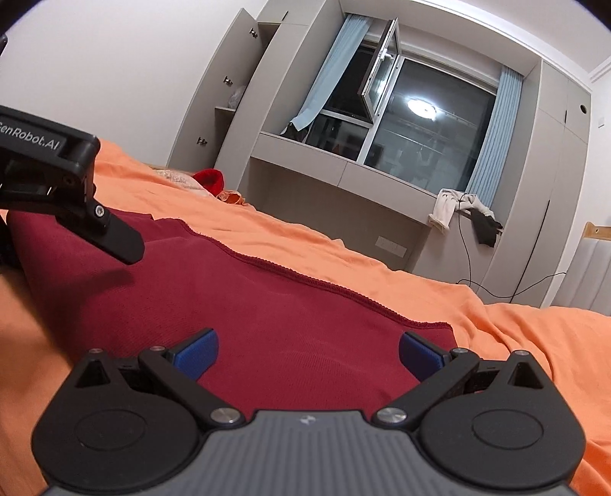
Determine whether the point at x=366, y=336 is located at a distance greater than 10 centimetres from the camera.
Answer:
yes
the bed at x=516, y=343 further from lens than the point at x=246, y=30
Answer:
no
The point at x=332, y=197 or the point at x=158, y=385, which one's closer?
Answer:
the point at x=158, y=385
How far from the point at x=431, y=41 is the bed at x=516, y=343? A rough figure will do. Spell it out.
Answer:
two hundred eighty-four centimetres
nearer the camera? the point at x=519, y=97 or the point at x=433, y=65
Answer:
the point at x=519, y=97
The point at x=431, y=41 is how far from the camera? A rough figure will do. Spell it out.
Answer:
one hundred eighty-five centimetres
